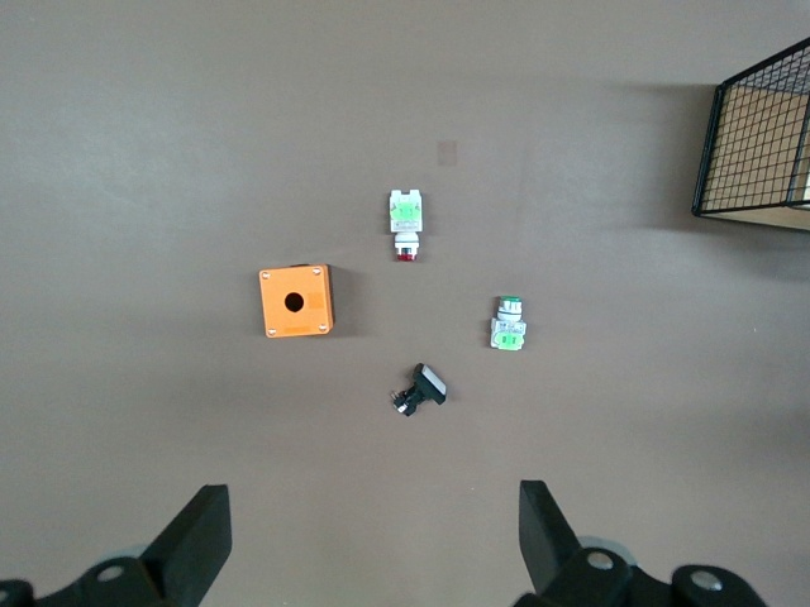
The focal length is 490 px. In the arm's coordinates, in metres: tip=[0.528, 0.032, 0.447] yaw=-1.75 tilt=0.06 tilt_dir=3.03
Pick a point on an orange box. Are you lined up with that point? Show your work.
Orange box: pixel (296, 294)
Where the gripper would land: (399, 305)
Gap right in the picture ≈ -0.114 m
Gap up in the picture ≈ 0.024 m
Picture right, in the arm's axes = (cos(yaw), sin(yaw)) = (cos(-1.75), sin(-1.75)) = (-0.178, -0.984)
Picture up, in the arm's axes = (-sin(yaw), cos(yaw)) = (0.984, -0.178)
Move = gap right * picture right + gap up * picture up = -0.114 * (-0.178, -0.984) + 0.024 * (0.984, -0.178) = (0.044, 0.108) m
New position = tip + move = (0.528, 0.032) + (0.044, 0.108) = (0.572, 0.140) m
Distance to move = sqrt(0.044^2 + 0.108^2) = 0.117 m
Lined up (within 0.02 m)? 0.117 >= 0.02, so no
